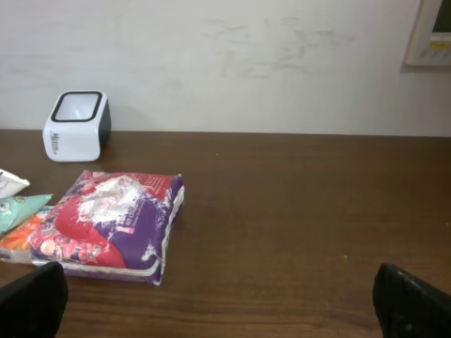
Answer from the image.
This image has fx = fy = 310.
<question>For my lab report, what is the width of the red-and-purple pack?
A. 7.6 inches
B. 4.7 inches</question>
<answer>B. 4.7 inches</answer>
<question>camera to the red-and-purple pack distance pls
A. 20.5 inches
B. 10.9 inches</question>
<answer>B. 10.9 inches</answer>
